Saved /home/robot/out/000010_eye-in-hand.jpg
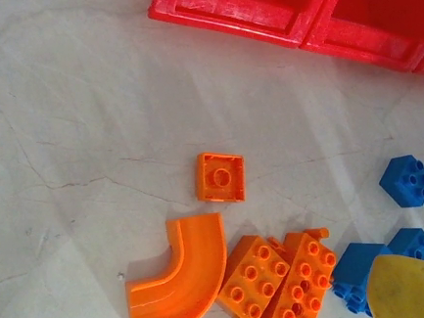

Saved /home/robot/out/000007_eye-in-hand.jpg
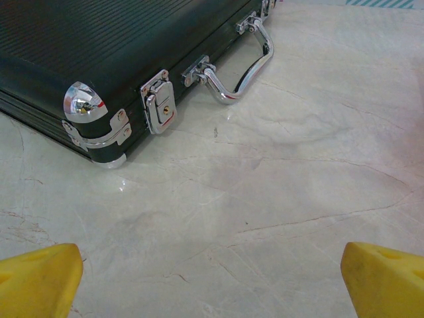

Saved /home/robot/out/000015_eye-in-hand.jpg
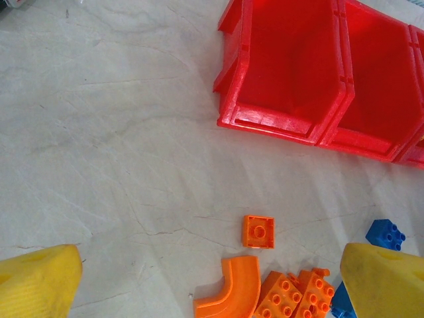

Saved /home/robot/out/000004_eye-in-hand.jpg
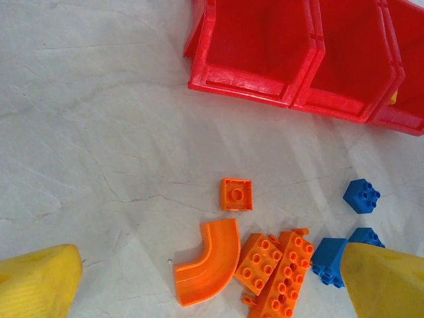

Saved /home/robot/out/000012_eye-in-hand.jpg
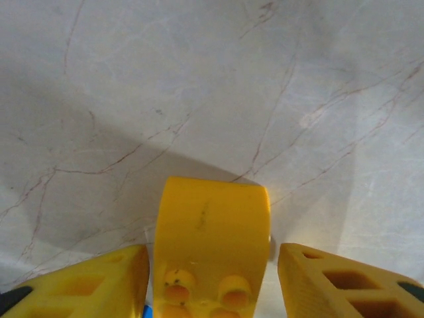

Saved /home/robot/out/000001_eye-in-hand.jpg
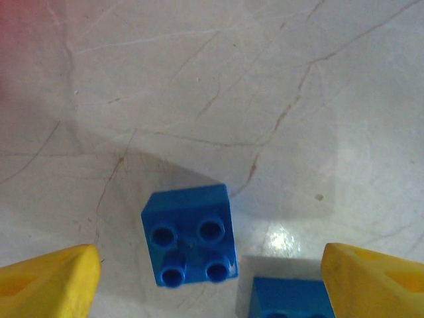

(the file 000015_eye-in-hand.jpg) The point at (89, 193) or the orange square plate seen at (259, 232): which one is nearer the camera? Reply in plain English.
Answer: When the point at (89, 193) and the orange square plate seen at (259, 232) are compared by distance to the camera, the closer is the point at (89, 193).
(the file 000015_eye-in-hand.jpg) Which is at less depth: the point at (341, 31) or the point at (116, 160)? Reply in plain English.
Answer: Comparing how far the point at (341, 31) and the point at (116, 160) are from the camera, the nearer is the point at (116, 160).
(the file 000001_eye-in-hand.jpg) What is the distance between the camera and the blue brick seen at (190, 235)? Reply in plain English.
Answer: The depth of the blue brick seen at (190, 235) is 9.1 cm.
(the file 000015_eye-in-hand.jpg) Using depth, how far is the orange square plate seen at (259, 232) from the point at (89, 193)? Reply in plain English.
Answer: The straight-line distance between the orange square plate seen at (259, 232) and the point at (89, 193) is 17.0 cm.
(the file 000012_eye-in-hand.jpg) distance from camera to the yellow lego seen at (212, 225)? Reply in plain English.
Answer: In camera coordinates, the yellow lego seen at (212, 225) has a depth of 7.2 cm.
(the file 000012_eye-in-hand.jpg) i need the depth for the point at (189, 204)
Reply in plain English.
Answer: The depth of the point at (189, 204) is 7.4 cm.
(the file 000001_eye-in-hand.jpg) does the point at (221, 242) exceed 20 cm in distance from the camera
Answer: no
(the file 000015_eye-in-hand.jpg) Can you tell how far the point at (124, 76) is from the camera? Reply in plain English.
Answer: The point at (124, 76) lies at roughly 27.3 cm from the camera.
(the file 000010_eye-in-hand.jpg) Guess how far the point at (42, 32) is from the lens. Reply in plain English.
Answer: Looking through the camera, the point at (42, 32) is about 23.5 cm away.
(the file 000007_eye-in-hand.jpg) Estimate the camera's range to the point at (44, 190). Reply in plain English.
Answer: The picture puts the point at (44, 190) at a depth of 17.2 cm.
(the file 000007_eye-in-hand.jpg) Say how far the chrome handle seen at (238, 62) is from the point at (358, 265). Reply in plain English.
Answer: The 3D distance between the chrome handle seen at (238, 62) and the point at (358, 265) comes to 21.8 cm.
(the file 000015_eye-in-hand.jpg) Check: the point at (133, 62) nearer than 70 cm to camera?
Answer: yes
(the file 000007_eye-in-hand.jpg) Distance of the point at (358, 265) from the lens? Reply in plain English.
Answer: The point at (358, 265) sits 8.4 cm from the camera.
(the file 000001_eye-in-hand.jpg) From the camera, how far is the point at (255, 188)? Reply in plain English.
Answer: Along the camera's viewing axis, the point at (255, 188) is 10.9 cm out.
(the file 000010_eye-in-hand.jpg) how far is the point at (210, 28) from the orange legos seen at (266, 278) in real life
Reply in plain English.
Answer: The segment joining the orange legos seen at (266, 278) and the point at (210, 28) has a length of 17.2 cm.
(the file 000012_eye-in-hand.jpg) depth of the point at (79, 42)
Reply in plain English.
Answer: The camera sees the point at (79, 42) at a depth of 6.8 cm.
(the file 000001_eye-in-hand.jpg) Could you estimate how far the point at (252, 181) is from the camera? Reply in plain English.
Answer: Measured from the camera, the point at (252, 181) is 10.8 cm away.
